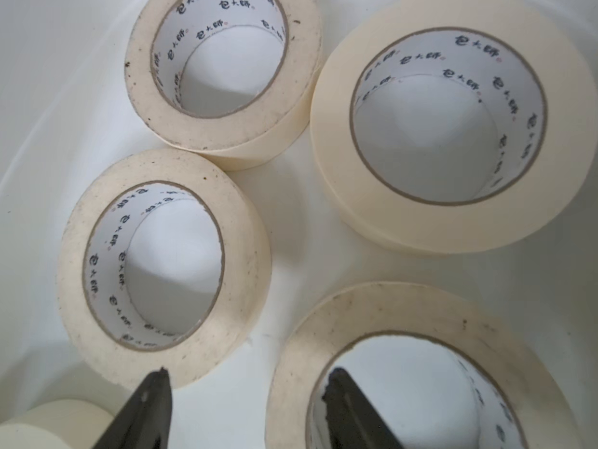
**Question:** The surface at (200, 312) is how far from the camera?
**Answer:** 187 mm

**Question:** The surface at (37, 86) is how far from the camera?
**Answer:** 161 mm

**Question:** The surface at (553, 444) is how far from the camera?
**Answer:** 139 mm

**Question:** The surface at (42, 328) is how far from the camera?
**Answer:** 189 mm

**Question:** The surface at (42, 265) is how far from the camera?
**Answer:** 188 mm

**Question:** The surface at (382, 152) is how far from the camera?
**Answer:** 193 mm

